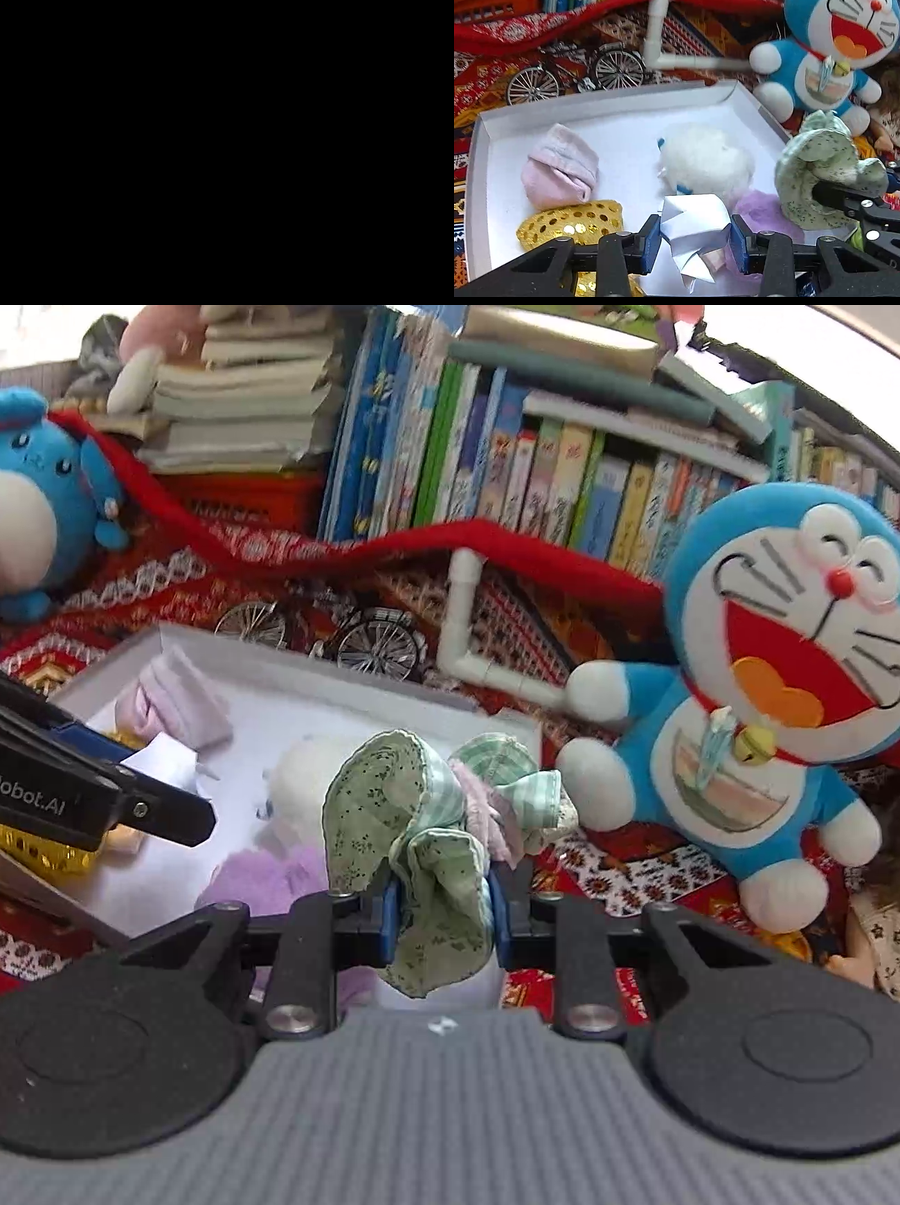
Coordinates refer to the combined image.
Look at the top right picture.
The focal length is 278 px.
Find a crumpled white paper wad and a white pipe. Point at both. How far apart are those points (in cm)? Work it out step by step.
Crumpled white paper wad: at (695, 221), depth ~ 13.7 cm
White pipe: at (653, 49), depth ~ 35.4 cm
Difference across the image ~ 18.5 cm
Depth difference = 35.4 - 13.7 = 21.7 cm
Distance = sqrt(difference across the image**2 + depth difference**2) = sqrt(18.5**2 + 21.7**2) = 28.5 cm
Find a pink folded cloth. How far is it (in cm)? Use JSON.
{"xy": [562, 169], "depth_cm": 16.8}
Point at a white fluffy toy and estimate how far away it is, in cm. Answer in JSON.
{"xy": [706, 162], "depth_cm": 21.9}
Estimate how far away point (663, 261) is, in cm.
19.5
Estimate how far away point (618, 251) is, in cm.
8.7
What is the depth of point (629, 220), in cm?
21.1
